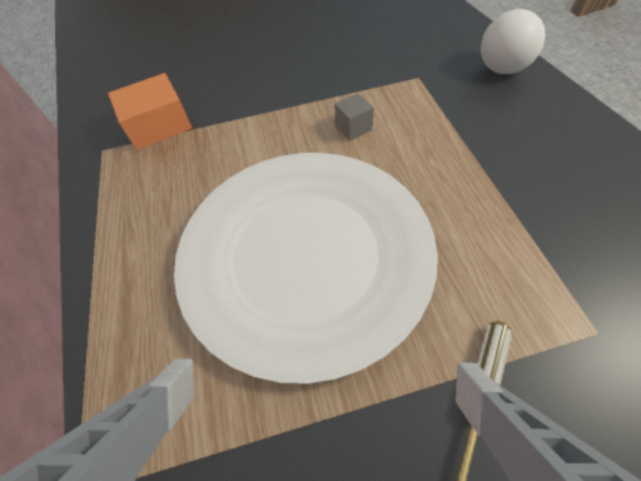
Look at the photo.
The plate seen at (x=306, y=267) lies at roughly 31.9 centimeters from the camera.
As the crow flies, the screwdriver seen at (x=493, y=368) to the surface at (x=421, y=464) is 8.1 centimeters.
From the viewpoint of this photo, the block seen at (x=353, y=117) is 38.0 centimeters away.
The range offset of the box seen at (x=149, y=110) beyond the screwdriver seen at (x=493, y=368) is 13.7 centimeters.
Weighing the surface at (x=421, y=464) against the surface at (x=600, y=198) for camera distance, the nearer is the surface at (x=421, y=464).
Checking the surface at (x=153, y=192) against the surface at (x=637, y=352), the farther from the camera turns out to be the surface at (x=153, y=192).
Looking at the surface at (x=105, y=211) and the surface at (x=382, y=363), the one further back is the surface at (x=105, y=211).
From the camera's viewpoint, the closer of the ball seen at (x=512, y=41) and the surface at (x=592, y=201) is the surface at (x=592, y=201).
